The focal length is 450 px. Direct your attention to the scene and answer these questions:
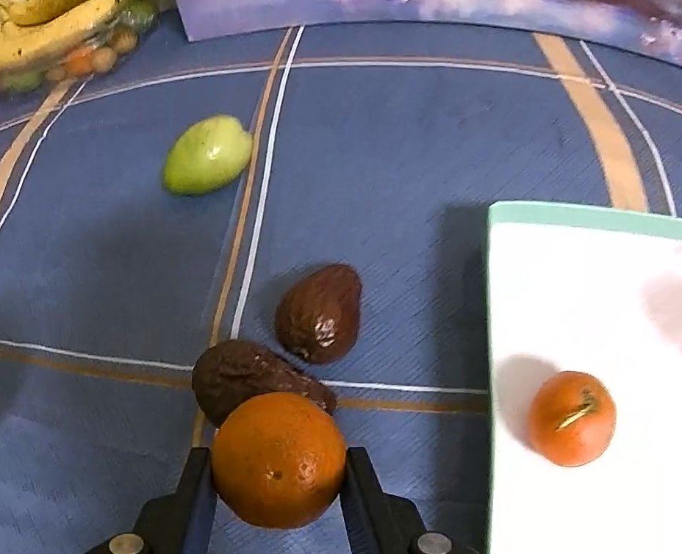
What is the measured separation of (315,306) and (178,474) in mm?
91

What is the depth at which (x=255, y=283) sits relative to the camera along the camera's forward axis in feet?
0.689

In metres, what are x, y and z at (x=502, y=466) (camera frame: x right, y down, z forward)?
(0.065, 0.071, 0.157)

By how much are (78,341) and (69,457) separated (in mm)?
62

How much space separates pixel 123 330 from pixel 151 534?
0.504ft

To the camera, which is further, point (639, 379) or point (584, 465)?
point (639, 379)

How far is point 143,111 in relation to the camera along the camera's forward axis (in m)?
0.295

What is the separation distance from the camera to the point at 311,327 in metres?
0.169

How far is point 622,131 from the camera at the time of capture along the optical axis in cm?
23.9

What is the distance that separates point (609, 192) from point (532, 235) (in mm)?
69

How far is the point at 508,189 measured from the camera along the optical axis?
22.3 centimetres

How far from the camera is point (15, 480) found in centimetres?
16.5

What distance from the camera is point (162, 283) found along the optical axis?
0.215 m

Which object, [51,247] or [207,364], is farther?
[51,247]

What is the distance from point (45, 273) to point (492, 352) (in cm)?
24.3

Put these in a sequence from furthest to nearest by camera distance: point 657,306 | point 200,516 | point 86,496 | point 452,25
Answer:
point 452,25 → point 657,306 → point 86,496 → point 200,516

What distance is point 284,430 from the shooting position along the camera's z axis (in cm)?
10.1

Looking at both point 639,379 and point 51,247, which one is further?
point 51,247

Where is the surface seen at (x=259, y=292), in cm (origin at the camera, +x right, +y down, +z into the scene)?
(-3.8, 0.7, 20.7)

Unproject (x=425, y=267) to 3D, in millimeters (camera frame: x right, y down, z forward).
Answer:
(39, -5, 206)

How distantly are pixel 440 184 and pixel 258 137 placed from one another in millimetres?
111

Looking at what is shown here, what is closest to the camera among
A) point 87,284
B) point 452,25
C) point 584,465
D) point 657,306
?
point 584,465

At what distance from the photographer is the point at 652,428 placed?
0.512 feet
